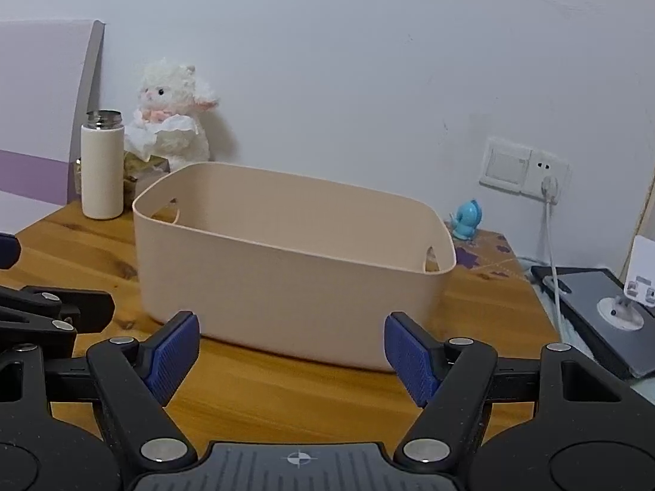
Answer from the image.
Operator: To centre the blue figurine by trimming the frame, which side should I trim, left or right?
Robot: left
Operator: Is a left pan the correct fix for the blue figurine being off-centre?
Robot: no
